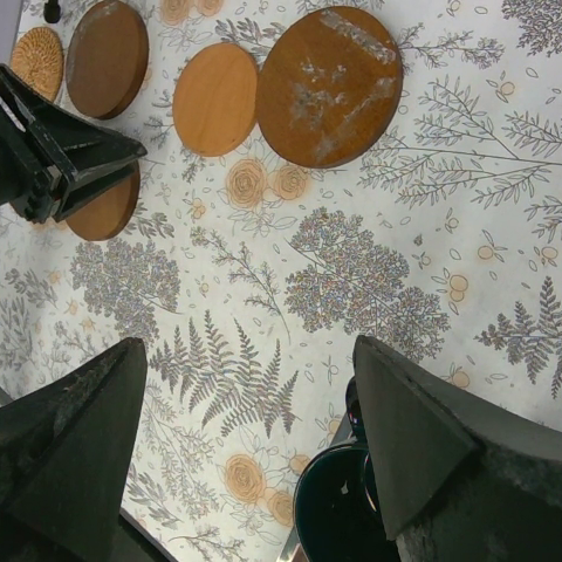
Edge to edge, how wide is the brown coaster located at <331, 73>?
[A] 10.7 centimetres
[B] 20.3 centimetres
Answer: [A]
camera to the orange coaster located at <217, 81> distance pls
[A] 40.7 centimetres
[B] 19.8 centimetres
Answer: [A]
